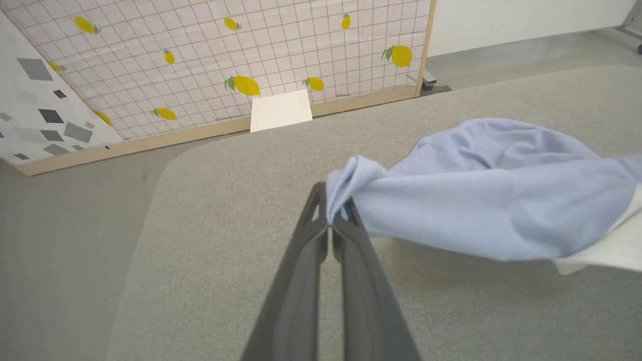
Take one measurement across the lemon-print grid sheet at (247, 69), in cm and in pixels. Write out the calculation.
Actual size ≈ 127.0 cm
Edge pixels: (54, 69), (419, 69)
Size in the image = 419 − 54 = 365 px
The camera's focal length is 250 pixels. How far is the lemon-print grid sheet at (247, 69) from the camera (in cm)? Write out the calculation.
Depth = focal length × actual size / size in the image = 250 × 127.0 / 365 = 87.0 cm
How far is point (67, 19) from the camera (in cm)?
65.0
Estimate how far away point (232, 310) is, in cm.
28.6
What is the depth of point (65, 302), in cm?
69.0
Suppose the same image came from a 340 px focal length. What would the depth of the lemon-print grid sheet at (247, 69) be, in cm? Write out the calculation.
Depth = focal length × actual size / size in the image = 340 × 127.0 / 365 = 118.3 cm
